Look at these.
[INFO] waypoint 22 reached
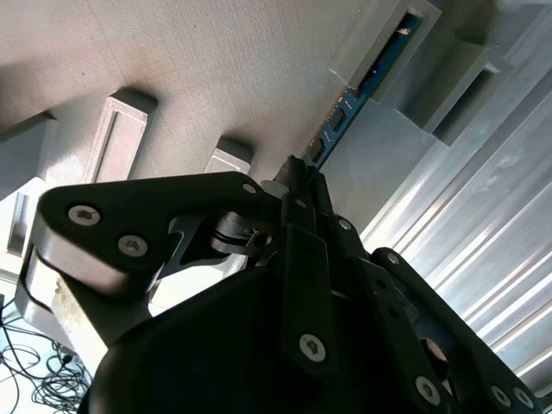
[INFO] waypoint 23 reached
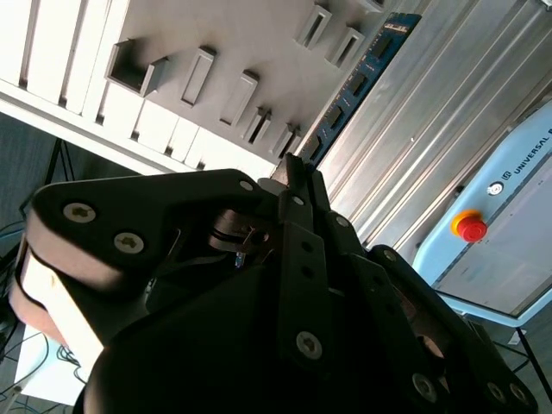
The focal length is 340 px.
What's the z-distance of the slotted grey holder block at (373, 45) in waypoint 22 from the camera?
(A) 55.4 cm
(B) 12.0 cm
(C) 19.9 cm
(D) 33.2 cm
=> (B)
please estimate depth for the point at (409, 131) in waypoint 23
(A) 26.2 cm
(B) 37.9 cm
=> (B)
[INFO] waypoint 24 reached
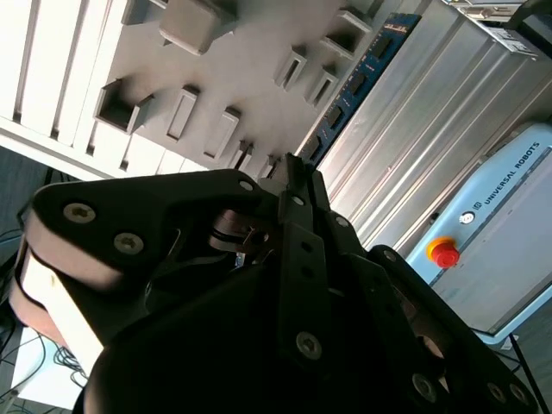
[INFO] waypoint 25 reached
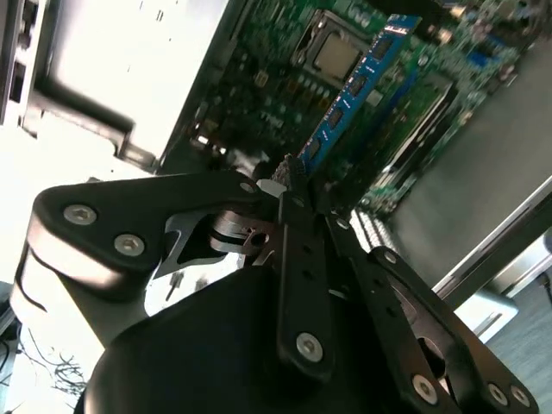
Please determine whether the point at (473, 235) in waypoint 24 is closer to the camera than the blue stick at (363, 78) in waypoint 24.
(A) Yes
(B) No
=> (B)
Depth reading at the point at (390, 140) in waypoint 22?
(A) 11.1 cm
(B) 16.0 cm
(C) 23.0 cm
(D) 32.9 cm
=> (B)
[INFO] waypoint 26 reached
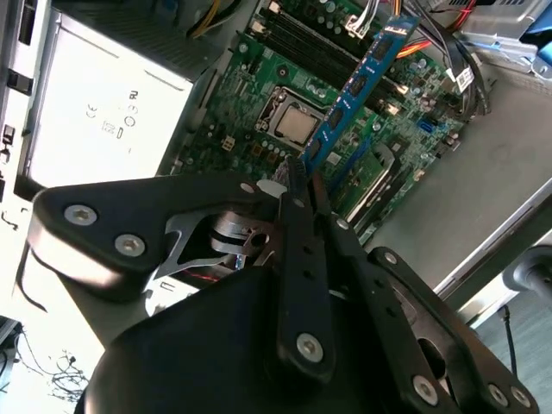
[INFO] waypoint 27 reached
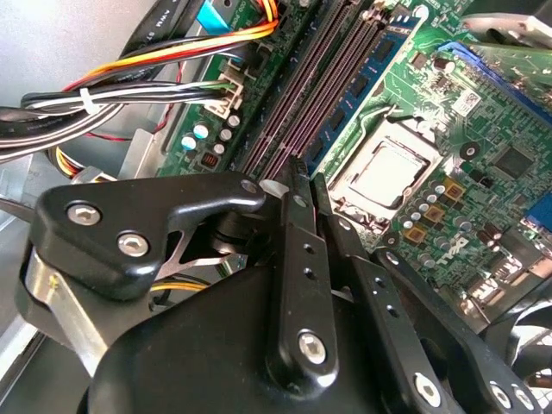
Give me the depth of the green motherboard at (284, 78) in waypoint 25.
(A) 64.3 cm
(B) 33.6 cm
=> (B)
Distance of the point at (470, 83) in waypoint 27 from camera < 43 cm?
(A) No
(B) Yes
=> (B)
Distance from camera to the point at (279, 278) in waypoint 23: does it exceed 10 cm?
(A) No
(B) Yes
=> (A)
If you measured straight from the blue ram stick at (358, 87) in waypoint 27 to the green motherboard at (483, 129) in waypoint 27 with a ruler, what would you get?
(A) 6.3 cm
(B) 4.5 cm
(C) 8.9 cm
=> (C)
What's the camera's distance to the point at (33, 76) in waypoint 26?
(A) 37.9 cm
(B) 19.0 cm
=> (B)
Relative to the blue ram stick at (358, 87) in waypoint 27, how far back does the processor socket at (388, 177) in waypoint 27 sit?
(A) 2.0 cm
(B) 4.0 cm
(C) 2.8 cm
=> (B)
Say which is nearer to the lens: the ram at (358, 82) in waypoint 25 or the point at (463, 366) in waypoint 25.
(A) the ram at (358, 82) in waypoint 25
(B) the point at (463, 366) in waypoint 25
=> (B)
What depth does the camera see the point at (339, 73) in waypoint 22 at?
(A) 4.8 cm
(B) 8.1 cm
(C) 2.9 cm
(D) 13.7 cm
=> (D)
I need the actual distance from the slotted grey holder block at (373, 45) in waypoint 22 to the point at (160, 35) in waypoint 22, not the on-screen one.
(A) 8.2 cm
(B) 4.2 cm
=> (A)
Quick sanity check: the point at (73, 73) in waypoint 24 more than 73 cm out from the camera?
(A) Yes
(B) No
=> (B)
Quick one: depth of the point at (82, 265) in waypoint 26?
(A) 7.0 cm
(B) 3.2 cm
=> (A)
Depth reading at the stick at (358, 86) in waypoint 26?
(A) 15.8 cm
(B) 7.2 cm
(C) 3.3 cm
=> (A)
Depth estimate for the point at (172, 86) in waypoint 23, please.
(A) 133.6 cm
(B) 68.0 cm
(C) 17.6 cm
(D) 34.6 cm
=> (D)
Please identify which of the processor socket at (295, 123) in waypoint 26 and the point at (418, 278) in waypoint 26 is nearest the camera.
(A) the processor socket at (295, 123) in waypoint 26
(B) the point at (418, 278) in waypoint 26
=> (B)
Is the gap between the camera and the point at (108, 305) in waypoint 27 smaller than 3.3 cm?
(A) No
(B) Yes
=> (A)
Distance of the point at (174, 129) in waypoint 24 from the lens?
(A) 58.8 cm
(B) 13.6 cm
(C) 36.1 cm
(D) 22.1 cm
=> (C)
